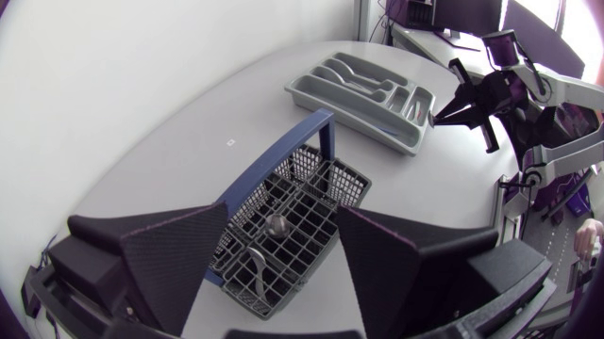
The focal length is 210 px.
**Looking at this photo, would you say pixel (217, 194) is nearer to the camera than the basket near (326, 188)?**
No.

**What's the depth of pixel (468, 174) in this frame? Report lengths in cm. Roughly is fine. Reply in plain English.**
Pixel (468, 174) has a depth from the camera of 38 cm.

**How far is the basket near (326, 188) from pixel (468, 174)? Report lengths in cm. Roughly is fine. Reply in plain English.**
The estimated distance from pixel (468, 174) to the basket near (326, 188) is 39 cm.

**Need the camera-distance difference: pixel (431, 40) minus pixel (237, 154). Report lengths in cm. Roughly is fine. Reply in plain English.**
The difference in camera distance, pixel (431, 40) minus pixel (237, 154), is 45 cm.

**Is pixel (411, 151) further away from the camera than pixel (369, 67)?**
No.

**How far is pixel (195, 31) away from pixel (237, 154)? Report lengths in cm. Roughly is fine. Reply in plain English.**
Pixel (237, 154) lies at a distance from pixel (195, 31) of about 42 cm.

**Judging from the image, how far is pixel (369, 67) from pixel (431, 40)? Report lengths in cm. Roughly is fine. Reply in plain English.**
Between pixel (369, 67) and pixel (431, 40), the distance is 76 cm.

